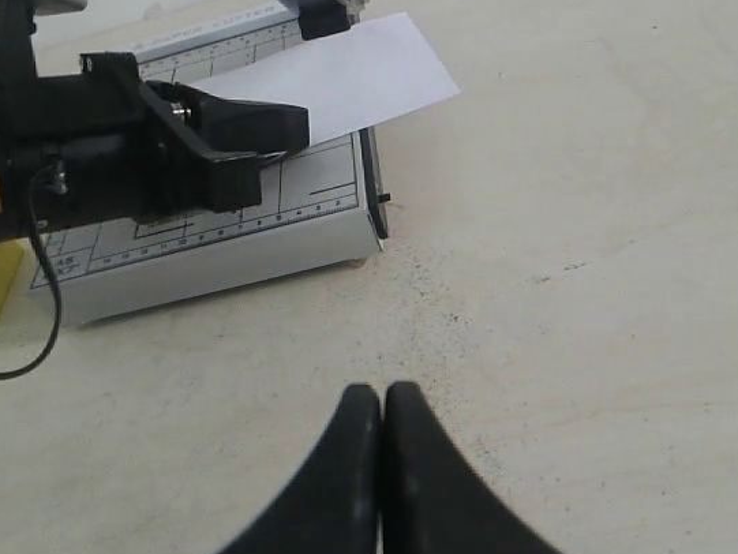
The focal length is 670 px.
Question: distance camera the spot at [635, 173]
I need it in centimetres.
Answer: 33.1 centimetres

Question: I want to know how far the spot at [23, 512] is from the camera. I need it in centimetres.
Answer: 30.6 centimetres

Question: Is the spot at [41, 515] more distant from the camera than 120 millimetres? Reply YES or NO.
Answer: YES

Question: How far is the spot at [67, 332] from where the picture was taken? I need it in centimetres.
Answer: 37.4 centimetres

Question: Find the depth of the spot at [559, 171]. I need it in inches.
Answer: 13.7 inches

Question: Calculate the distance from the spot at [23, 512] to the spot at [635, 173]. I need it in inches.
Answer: 12.8 inches

